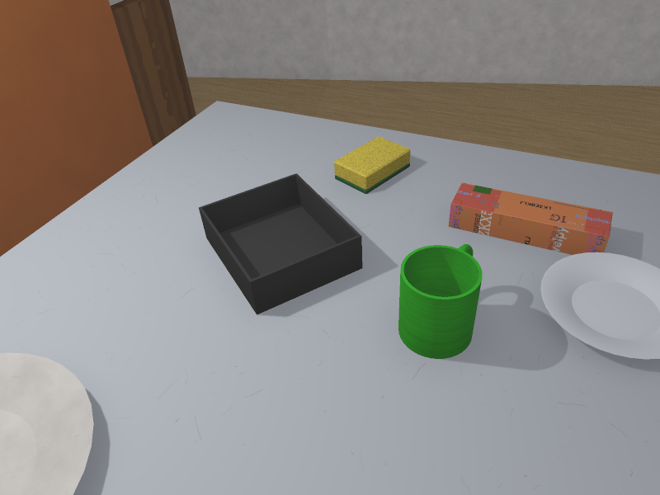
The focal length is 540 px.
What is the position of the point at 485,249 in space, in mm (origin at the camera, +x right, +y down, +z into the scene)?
(182, 2, 628)

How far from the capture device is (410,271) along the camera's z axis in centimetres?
52.0

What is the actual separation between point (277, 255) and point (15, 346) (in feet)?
0.95

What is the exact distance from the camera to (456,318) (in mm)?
477

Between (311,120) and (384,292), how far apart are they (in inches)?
16.73

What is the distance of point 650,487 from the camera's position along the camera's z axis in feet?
1.34

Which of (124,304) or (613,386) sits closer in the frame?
(613,386)

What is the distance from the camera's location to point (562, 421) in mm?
453

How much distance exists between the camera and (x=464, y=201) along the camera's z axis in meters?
0.64

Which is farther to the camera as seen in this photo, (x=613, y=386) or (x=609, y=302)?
(x=609, y=302)

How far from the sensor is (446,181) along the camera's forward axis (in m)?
0.74

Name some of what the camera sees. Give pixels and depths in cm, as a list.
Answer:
- mug (436,315): 47.4 cm
- plate (606,302): 54.8 cm
- tray (280,239): 65.9 cm
- sponge (372,164): 73.1 cm

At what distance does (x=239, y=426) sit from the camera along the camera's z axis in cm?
46.7

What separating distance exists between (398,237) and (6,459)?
0.45 meters

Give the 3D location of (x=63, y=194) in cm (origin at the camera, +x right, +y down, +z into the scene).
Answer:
(-48.9, -9.7, 98.4)

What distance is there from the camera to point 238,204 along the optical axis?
667mm

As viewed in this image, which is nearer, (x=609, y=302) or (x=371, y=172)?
(x=609, y=302)

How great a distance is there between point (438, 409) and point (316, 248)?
0.816 feet
